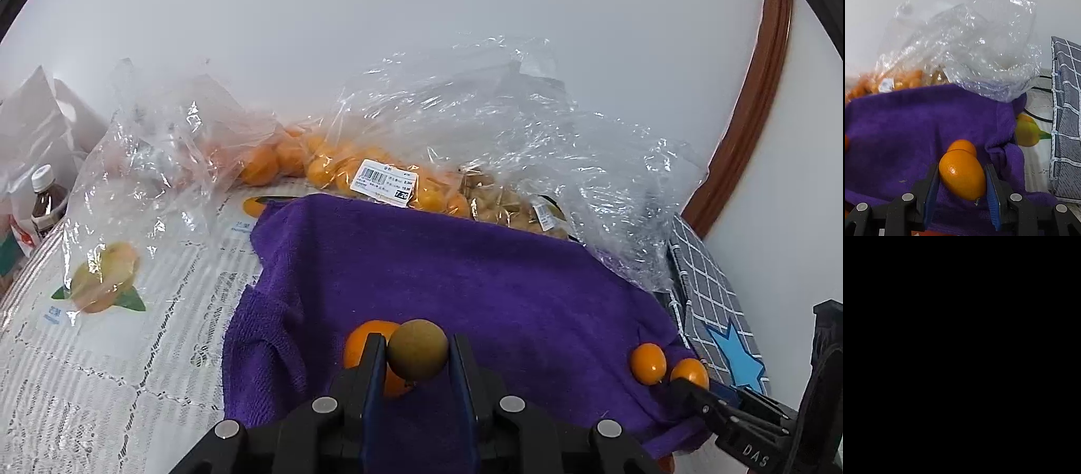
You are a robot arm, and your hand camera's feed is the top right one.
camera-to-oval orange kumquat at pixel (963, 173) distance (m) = 0.10
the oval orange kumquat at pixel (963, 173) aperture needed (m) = 0.03
